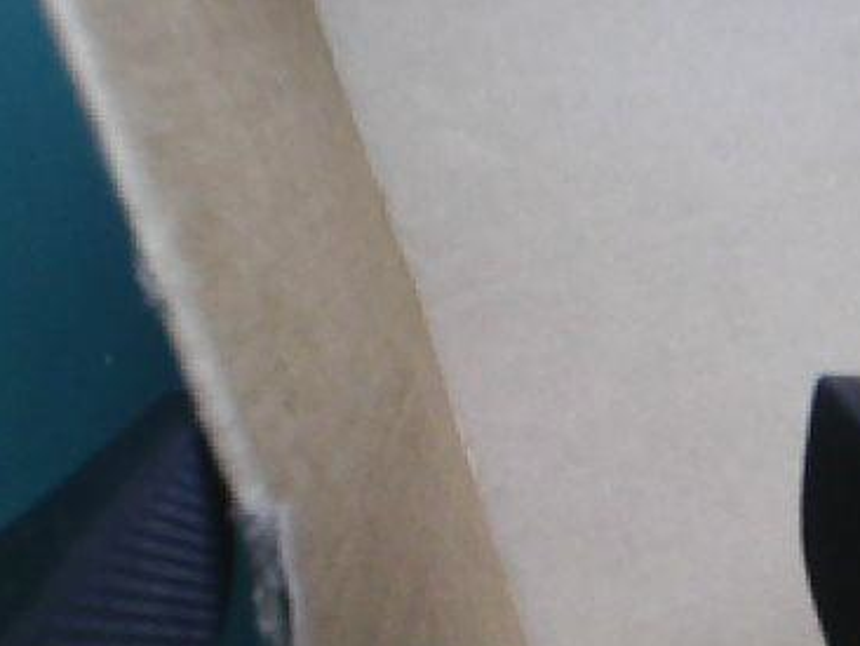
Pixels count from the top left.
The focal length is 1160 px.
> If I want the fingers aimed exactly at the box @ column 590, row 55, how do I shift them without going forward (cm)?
Slide 1.5 cm right and 1.3 cm up.
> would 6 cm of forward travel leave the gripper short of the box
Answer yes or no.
Yes
